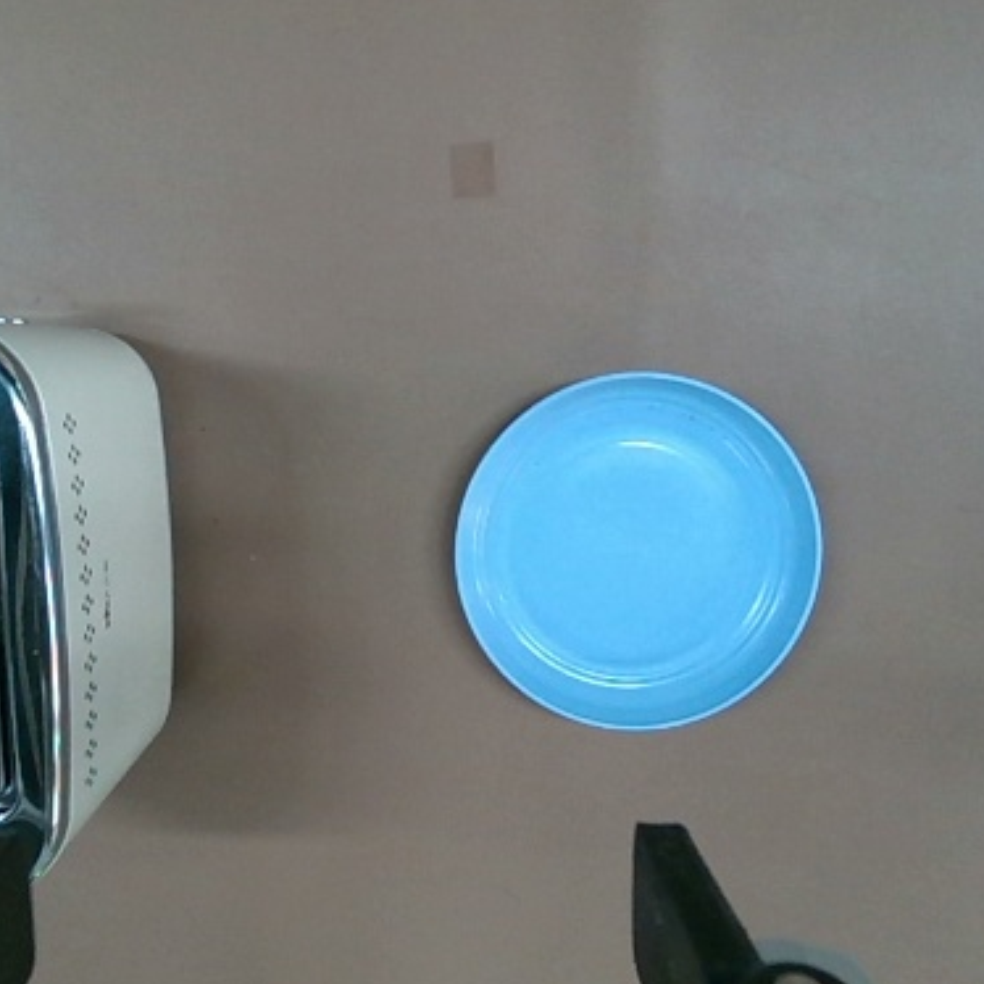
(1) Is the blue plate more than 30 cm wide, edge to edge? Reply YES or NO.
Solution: NO
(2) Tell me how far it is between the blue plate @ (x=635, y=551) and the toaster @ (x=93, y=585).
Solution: Around 29.2 cm.
